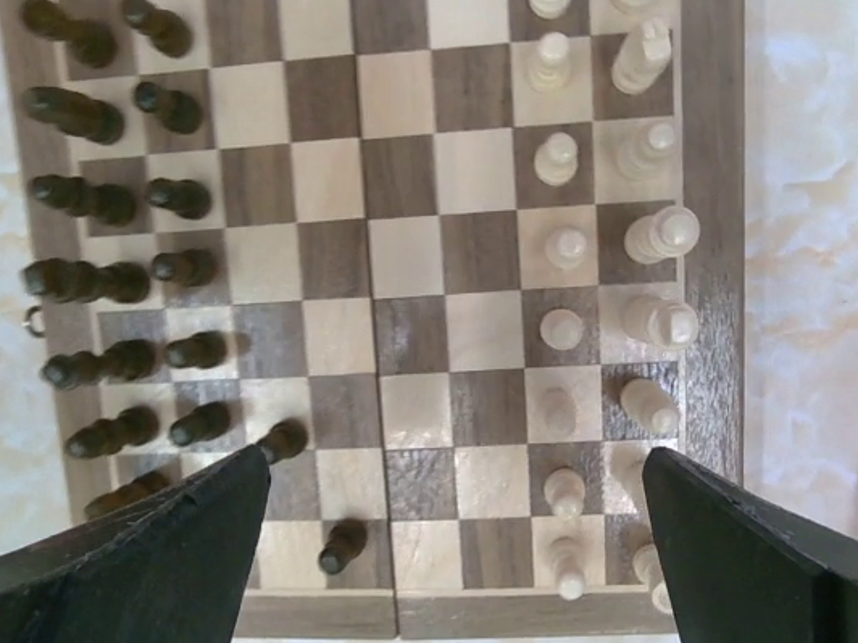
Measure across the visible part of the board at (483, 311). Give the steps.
Physical size ≈ 28.5 cm
Edge pixels: (44, 311), (741, 311)
Apparent size = 741 - 44 = 697 px
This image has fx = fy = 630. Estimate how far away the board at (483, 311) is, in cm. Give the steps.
Distance = focal length * physical size / apparent size = 630 * 28.5 / 697 = 25.8 cm
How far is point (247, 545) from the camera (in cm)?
13.4
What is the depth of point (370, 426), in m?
0.26
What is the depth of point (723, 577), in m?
0.11
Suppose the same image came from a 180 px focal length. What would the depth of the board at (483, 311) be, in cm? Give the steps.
Distance = focal length * physical size / apparent size = 180 * 28.5 / 697 = 7.4 cm
